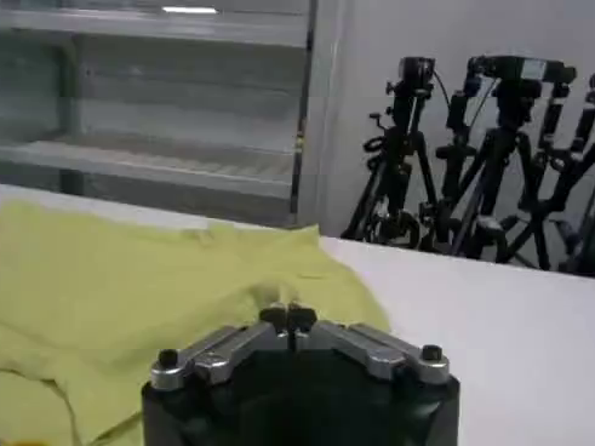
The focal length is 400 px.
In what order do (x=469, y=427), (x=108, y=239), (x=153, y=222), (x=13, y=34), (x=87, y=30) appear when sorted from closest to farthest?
(x=469, y=427) → (x=108, y=239) → (x=153, y=222) → (x=87, y=30) → (x=13, y=34)

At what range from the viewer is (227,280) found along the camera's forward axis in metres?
0.412

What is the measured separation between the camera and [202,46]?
4.265ft

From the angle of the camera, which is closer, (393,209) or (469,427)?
(469,427)

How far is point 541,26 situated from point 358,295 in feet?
4.558

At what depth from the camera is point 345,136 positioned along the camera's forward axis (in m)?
1.459

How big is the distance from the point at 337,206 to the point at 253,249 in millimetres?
1067

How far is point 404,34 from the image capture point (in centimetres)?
139.3

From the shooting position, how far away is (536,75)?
1.022 metres

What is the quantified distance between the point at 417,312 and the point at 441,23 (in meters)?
1.290

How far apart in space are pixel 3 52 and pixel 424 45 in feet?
4.365

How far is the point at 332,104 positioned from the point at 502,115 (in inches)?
22.21

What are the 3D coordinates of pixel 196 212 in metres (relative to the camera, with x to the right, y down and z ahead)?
(-0.367, -0.037, 1.448)

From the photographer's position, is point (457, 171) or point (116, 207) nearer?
point (116, 207)

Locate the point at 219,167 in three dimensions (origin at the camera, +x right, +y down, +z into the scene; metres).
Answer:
(-0.221, -0.155, 1.130)

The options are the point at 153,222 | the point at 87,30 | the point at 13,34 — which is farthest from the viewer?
the point at 13,34

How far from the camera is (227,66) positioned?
1305 mm

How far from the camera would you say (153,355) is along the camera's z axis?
29.6cm

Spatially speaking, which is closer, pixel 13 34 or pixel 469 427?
pixel 469 427

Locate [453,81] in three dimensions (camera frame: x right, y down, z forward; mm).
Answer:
(533, -481, 1403)

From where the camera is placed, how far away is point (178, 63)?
1.330 meters

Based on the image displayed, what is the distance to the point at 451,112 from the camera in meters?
1.045

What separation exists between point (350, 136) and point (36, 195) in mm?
1077
